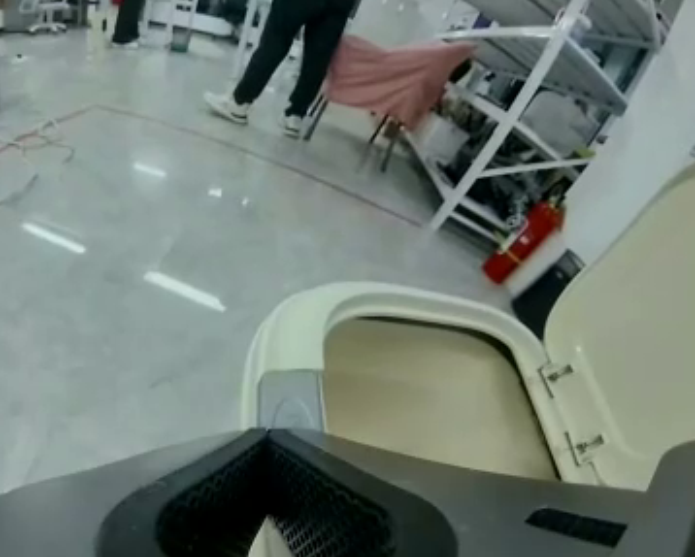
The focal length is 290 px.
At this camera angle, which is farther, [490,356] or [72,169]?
[72,169]

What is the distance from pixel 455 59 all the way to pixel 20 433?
212.3cm

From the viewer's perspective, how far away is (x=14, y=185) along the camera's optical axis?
1.465ft

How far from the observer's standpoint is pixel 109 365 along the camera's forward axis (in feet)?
1.196

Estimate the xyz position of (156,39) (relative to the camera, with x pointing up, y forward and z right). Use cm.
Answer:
(278.3, 231.6, -193.2)

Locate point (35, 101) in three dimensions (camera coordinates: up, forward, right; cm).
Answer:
(84.7, 72.1, -130.9)

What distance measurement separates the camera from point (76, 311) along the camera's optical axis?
15.06 inches

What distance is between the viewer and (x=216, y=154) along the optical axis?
1000 millimetres

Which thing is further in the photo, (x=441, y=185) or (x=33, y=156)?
(x=441, y=185)

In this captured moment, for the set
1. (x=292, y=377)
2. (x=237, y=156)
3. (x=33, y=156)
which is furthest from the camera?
(x=237, y=156)

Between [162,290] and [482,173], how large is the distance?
50.75 inches

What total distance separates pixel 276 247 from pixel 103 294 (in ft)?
1.502

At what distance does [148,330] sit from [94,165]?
0.633m

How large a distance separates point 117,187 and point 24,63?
6.259 ft

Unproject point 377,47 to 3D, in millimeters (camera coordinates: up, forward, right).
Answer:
(1145, 1307, 213)

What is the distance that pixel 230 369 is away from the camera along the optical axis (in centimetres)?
48.2

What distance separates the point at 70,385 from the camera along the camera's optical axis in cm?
30.6

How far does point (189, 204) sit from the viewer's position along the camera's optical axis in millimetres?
733

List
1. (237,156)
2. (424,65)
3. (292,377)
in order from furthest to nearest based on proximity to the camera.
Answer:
(424,65) > (237,156) > (292,377)

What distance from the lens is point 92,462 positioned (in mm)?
263

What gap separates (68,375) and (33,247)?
0.335 metres

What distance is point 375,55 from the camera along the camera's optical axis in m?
1.303

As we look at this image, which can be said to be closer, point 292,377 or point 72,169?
point 292,377
